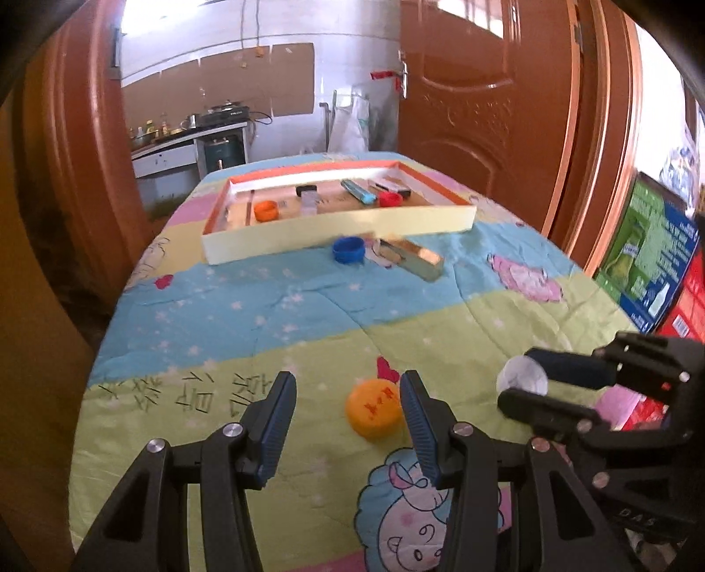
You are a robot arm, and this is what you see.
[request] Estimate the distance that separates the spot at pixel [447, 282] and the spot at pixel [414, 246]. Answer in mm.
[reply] Roughly 44 mm
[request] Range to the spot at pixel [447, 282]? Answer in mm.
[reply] Roughly 220 mm
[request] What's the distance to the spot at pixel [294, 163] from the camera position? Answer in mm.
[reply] Roughly 567 mm
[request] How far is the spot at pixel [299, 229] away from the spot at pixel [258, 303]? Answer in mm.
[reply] Roughly 85 mm
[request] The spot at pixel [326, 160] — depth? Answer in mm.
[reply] Roughly 575 mm
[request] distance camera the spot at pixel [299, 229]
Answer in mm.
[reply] Roughly 242 mm
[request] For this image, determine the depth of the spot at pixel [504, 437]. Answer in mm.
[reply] Roughly 119 mm
